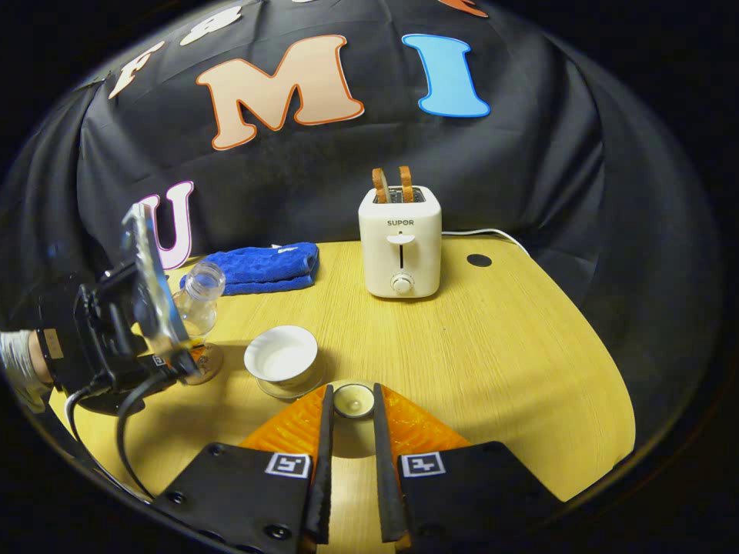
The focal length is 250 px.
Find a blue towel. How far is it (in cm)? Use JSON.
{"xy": [262, 270], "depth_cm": 47.9}
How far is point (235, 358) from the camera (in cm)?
31.6
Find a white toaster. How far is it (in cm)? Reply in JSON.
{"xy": [399, 224], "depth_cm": 31.7}
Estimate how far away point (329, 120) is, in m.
0.431
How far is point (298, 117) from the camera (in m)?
0.423
